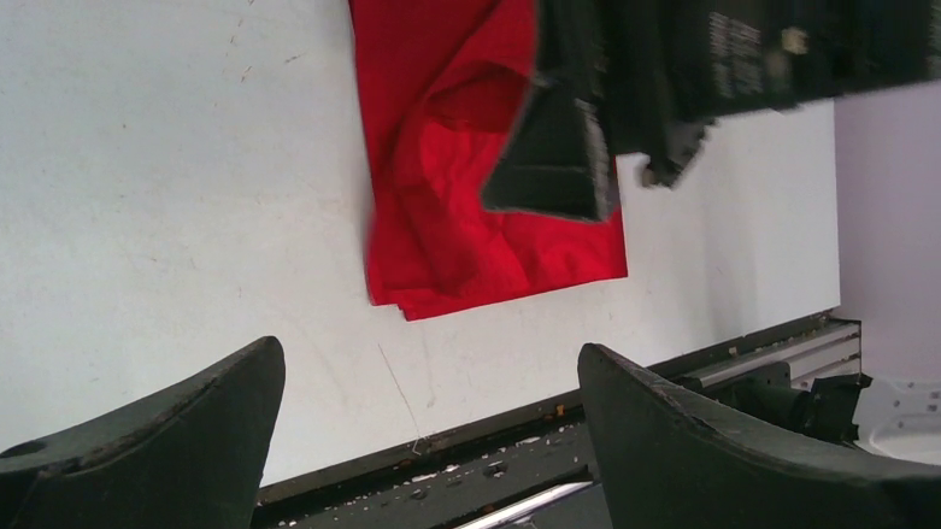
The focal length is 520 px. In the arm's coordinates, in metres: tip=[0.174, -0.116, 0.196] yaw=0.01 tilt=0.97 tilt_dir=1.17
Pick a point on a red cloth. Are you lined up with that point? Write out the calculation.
Red cloth: at (460, 258)
Where the gripper would land if lowered straight down: (271, 316)
Gap right in the image: about 0.136 m
Gap up in the image: about 0.038 m
Image right, in the arm's axes = (cos(yaw), sin(yaw)) = (cos(0.01), sin(0.01)) = (1.000, 0.010)
Image up, in the arm's axes = (-sin(yaw), cos(yaw)) = (-0.010, 1.000)
Move = gap right * image right + gap up * image up = 0.136 * (1.000, 0.010) + 0.038 * (-0.010, 1.000) = (0.136, 0.039) m
Target = tip + move = (0.174, -0.116) + (0.136, 0.039) = (0.310, -0.077) m
Distance to move = sqrt(0.136^2 + 0.039^2) = 0.141 m
Lined up (within 0.02 m)? 0.141 >= 0.02, so no
